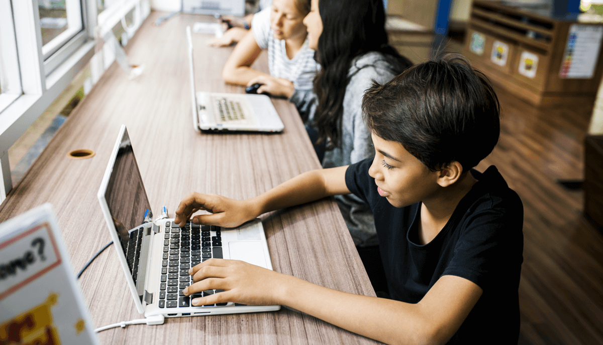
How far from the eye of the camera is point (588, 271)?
1999 millimetres

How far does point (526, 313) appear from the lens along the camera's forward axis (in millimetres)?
1727

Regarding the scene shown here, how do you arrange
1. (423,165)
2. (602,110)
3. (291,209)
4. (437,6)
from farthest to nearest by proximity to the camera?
(437,6)
(602,110)
(291,209)
(423,165)

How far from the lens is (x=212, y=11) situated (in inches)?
124

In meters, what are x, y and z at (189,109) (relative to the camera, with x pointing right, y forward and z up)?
(-0.39, 1.52, 0.22)

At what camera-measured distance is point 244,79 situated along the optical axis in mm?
1805

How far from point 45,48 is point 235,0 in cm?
196

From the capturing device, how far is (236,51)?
192 centimetres

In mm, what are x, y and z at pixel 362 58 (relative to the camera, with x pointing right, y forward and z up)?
(191, 1377, 359)

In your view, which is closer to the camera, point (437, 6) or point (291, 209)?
point (291, 209)

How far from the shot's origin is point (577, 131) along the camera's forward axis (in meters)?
3.60

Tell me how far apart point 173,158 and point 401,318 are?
0.75 meters

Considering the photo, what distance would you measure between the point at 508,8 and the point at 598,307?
11.8ft

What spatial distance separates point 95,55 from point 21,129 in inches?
35.2

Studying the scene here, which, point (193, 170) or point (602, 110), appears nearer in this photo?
point (193, 170)

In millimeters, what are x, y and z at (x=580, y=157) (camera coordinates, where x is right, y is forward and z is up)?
(2006, 3146, 110)

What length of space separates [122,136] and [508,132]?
11.3 feet

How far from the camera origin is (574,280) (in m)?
1.93

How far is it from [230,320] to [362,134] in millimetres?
738

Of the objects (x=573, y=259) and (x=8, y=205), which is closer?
(x=8, y=205)

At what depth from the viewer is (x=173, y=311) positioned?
0.67m

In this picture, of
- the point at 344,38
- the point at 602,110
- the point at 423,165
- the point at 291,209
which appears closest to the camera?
the point at 423,165

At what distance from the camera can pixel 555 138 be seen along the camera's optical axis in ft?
11.3
